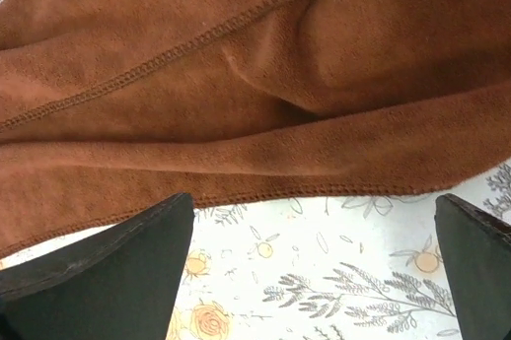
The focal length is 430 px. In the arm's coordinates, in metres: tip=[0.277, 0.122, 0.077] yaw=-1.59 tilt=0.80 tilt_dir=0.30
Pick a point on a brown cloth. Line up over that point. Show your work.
Brown cloth: at (272, 52)
Spot straight below the gripper: (355, 169)
Gap right in the picture ~ -0.040 m
Gap up in the picture ~ 0.057 m
Picture right, in the arm's axes = (cos(yaw), sin(yaw)) = (cos(-1.59), sin(-1.59)) = (-0.019, -1.000)
Picture up, in the arm's axes = (-sin(yaw), cos(yaw)) = (1.000, -0.019)
Move = gap right * picture right + gap up * picture up = -0.040 * (-0.019, -1.000) + 0.057 * (1.000, -0.019) = (0.058, 0.039) m
Target = tip + move = (0.277, 0.122) + (0.058, 0.039) = (0.335, 0.161) m
Length of the move = sqrt(0.058**2 + 0.039**2) = 0.070 m
Lined up already (within 0.02 m)? 0.070 >= 0.02, so no
